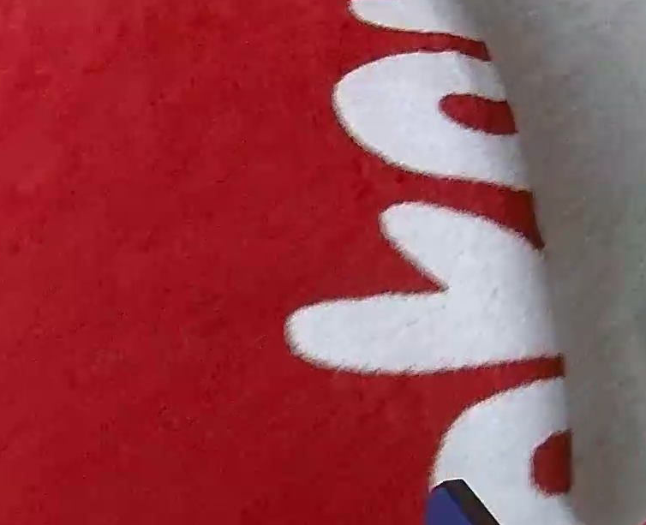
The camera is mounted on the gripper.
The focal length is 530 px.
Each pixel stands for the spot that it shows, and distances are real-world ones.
> Work out how far the spot at [290, 180] is from the spot at [114, 69]. No need to be exact.
It's about 0.09 m.
> In terms of distance to the camera, which is greater: the spot at [114, 69] or the spot at [33, 386]?
Farther: the spot at [114, 69]
> Distance between the spot at [335, 167] and the spot at [292, 326] please
No need to be exact.
Looks like 0.06 m.
> How far is it from the spot at [92, 56] over to the spot at [33, 386]? No need to be exact.
~0.14 m
> Let me know whether the spot at [290, 180] is farther from the camera than 0.4 m. Return a boolean.
false
> The spot at [499, 343] is how far from the camera? No need to be exact.
0.18 m.
